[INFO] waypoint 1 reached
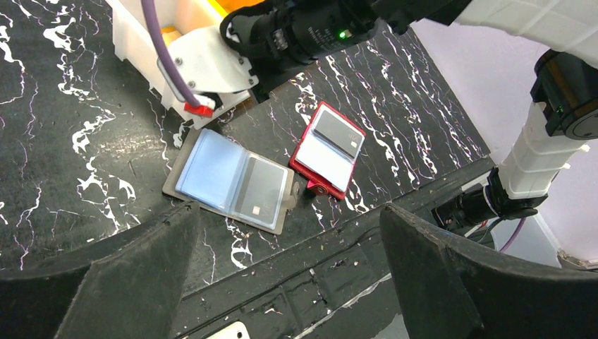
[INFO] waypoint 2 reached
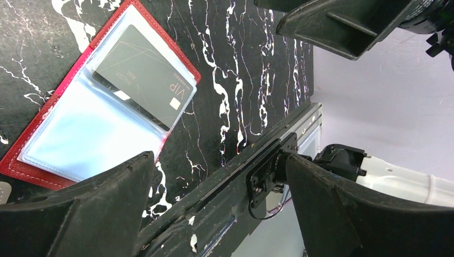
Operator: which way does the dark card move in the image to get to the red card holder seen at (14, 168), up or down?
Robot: Down.
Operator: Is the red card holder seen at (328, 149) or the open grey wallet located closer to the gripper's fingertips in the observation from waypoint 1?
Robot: The open grey wallet.
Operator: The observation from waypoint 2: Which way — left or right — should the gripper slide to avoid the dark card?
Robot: Right.
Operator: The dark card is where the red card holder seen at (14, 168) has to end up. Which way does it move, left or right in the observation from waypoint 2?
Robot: Right.
